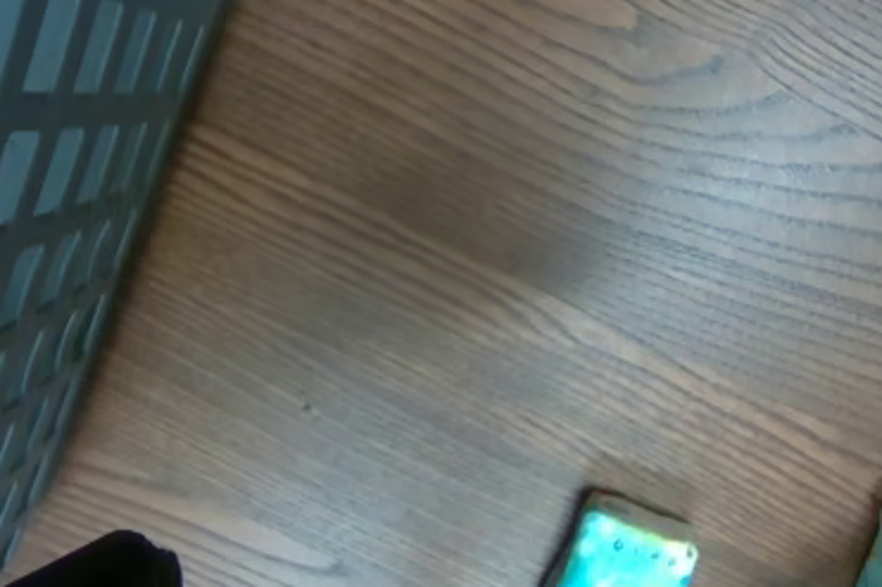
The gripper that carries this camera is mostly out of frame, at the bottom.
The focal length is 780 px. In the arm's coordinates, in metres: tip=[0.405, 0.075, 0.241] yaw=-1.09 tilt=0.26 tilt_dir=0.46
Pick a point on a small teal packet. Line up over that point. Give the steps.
Small teal packet: at (616, 581)
Spot straight below the gripper: (528, 272)
Offset right in the image ≈ 0.039 m
Offset up in the image ≈ -0.132 m
Image right, in the arm's axes = (cos(yaw), sin(yaw)) = (cos(-1.09), sin(-1.09)) = (0.462, -0.887)
Image up, in the arm's axes = (-sin(yaw), cos(yaw)) = (0.887, 0.462)
Move = offset right * image right + offset up * image up = 0.039 * (0.462, -0.887) + (-0.132) * (0.887, 0.462) = (-0.099, -0.096) m
Goal = tip + move = (0.405, 0.075) + (-0.099, -0.096) = (0.306, -0.021) m
Length of the move = sqrt((-0.099)^2 + (-0.096)^2) = 0.138 m
Lined up before the move (within 0.02 m)? 0.138 >= 0.02, so no
